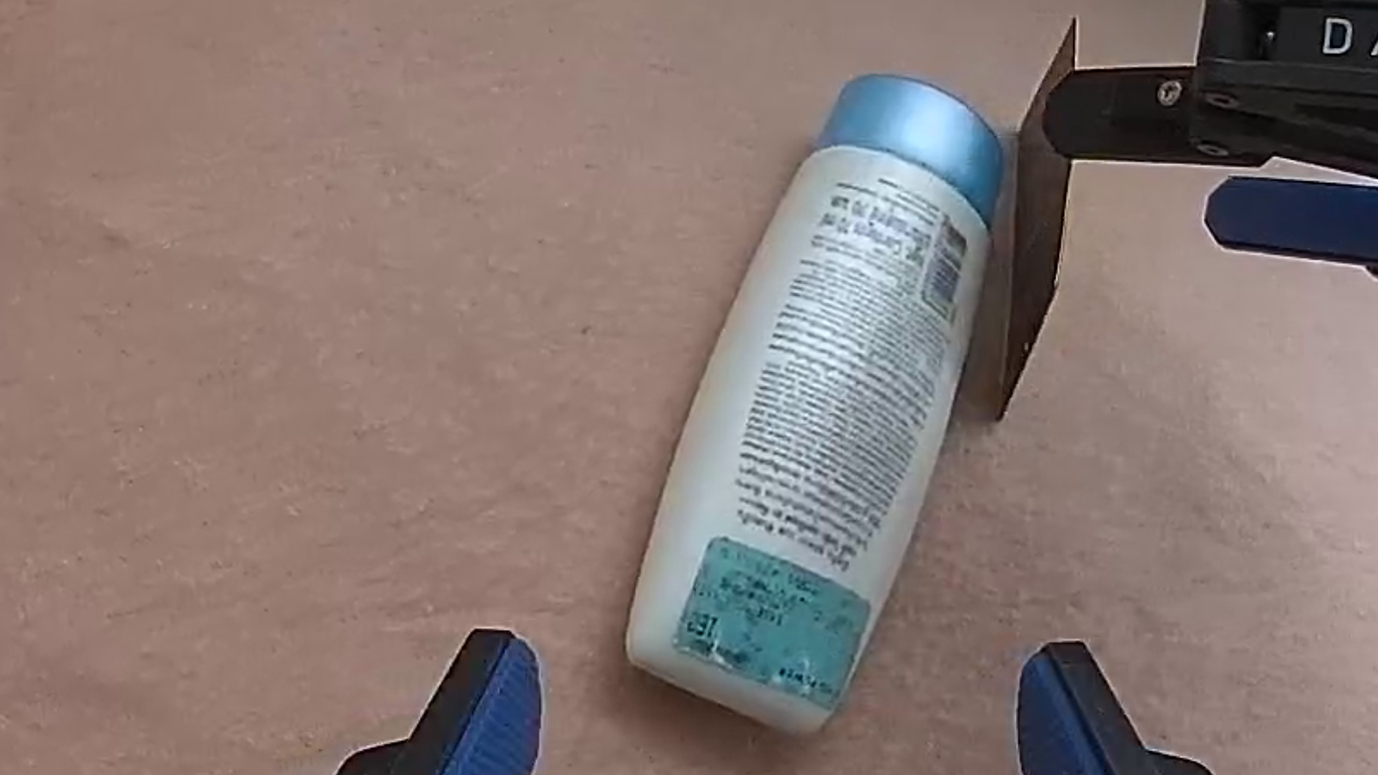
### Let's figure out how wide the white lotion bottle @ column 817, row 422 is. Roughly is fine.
4 cm

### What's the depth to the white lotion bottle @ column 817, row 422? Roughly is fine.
18 cm.

